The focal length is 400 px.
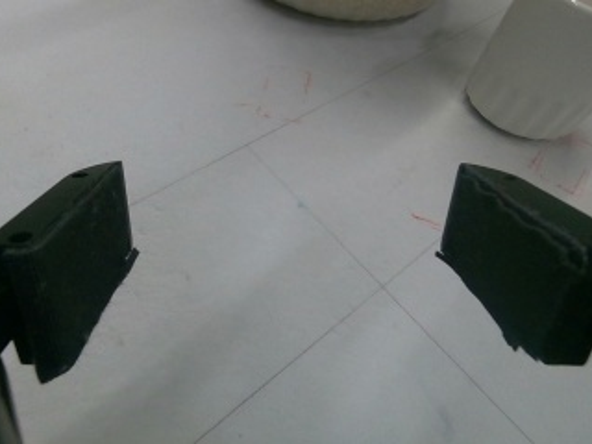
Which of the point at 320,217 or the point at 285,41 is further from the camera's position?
the point at 285,41

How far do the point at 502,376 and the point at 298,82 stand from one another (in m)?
0.172

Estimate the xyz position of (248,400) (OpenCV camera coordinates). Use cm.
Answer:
(-1.6, 6.1, 13.5)

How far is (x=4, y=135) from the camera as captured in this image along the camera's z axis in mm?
177

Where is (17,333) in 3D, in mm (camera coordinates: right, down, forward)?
(-49, 20, 66)

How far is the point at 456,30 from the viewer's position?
0.906ft

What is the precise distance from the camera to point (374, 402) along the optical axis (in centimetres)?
14.2

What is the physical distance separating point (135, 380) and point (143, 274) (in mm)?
39

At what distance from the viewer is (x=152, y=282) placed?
0.151 m

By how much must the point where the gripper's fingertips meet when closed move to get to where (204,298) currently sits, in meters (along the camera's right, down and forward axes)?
(-0.030, 0.034, 0.044)

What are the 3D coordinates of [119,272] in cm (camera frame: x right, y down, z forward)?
(-4.2, 1.2, 9.2)

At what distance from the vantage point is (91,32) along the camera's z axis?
0.225 m

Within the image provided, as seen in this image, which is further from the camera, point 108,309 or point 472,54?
point 472,54

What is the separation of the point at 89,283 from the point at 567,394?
0.168m

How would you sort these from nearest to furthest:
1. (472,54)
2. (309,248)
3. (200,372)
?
1. (200,372)
2. (309,248)
3. (472,54)

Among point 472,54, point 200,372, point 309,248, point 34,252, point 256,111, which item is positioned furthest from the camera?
point 472,54

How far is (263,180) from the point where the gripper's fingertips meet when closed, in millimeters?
81

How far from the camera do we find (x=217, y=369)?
0.455ft

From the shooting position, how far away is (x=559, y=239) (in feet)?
0.233

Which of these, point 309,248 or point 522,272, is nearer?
point 522,272

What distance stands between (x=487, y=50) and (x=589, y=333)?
18.3 cm

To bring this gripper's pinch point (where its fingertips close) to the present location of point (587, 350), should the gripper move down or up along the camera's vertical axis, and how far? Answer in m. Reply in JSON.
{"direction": "down", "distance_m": 0.027}

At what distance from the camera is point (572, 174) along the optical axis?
0.219 meters

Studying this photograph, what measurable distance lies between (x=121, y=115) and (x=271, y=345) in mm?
135

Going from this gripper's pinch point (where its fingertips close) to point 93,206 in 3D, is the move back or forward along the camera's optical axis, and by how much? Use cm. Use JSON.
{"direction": "back", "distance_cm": 2.9}

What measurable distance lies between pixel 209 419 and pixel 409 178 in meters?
0.140

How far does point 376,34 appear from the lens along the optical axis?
262 mm
